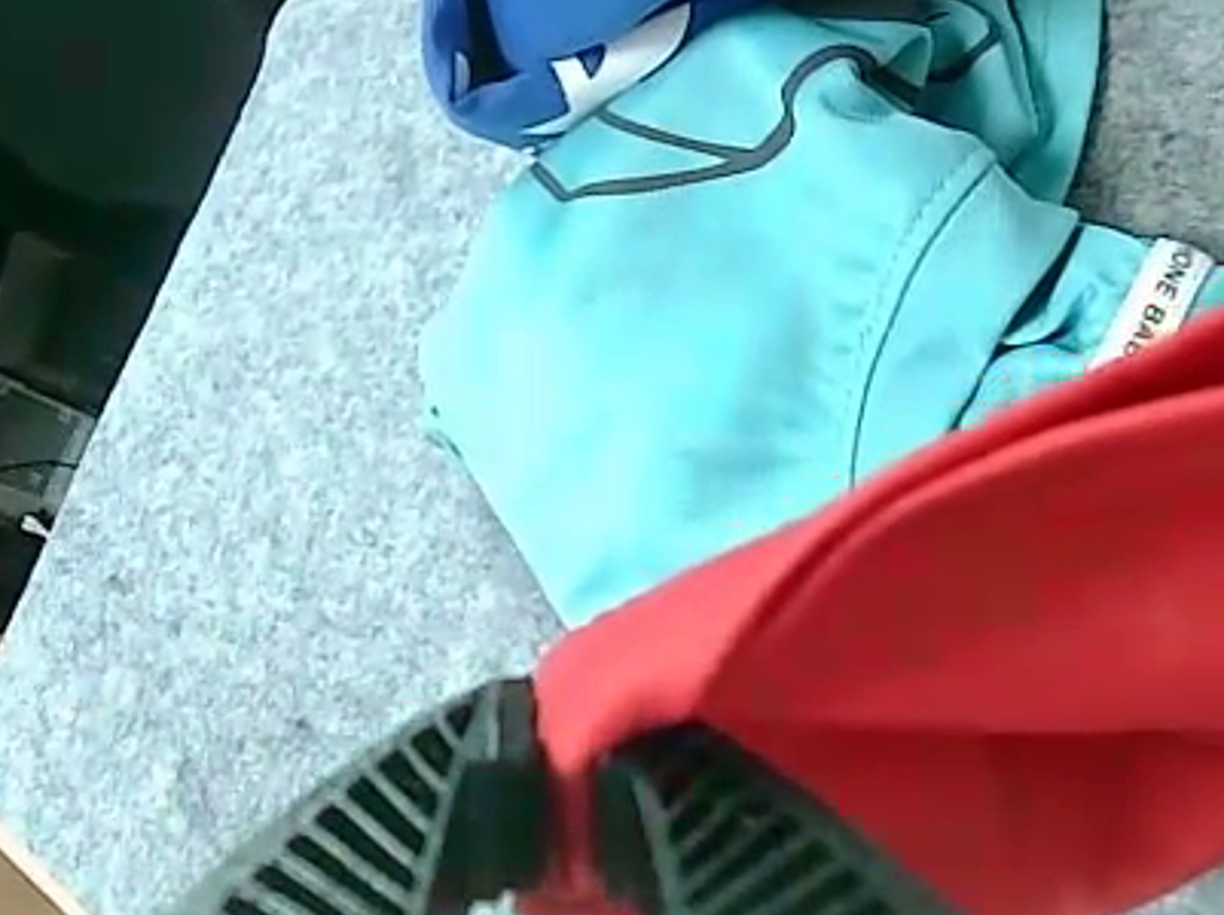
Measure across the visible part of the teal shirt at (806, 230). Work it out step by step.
Physical size ≈ 15.7 cm
Endpoints: (434, 431), (1098, 74)
Apparent size = sqrt((1098 - 434)^2 + (431 - 74)^2) = 754 px
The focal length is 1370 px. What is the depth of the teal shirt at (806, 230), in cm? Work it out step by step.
Distance from the camera = focal length * physical size / apparent size = 1370 * 15.7 / 754 = 28.5 cm
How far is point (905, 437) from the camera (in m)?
0.251
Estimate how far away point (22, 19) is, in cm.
72.8
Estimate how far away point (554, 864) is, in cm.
12.1
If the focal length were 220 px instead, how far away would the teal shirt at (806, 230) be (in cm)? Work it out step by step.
Distance from the camera = focal length * physical size / apparent size = 220 * 15.7 / 754 = 4.6 cm
